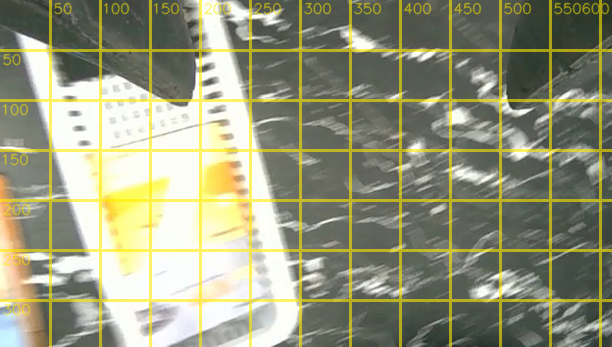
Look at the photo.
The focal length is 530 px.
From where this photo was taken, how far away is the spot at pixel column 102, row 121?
35.0 cm
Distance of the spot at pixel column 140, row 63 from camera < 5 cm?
no
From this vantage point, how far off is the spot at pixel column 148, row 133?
35.6 cm
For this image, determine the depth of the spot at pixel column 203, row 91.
36.4 cm
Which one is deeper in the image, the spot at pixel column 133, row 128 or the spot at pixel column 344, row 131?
the spot at pixel column 344, row 131
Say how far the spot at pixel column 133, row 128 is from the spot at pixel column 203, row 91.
5.1 cm
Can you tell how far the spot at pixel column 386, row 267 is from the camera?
43.7 cm
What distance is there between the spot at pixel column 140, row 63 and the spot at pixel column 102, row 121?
25.4 cm
